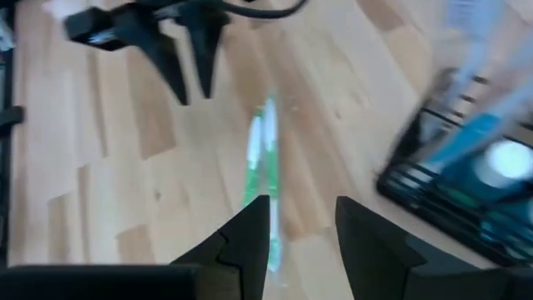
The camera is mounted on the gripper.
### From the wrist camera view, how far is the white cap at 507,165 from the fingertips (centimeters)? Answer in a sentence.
The white cap at 507,165 is located 13.1 cm from the end effector's fingertips.

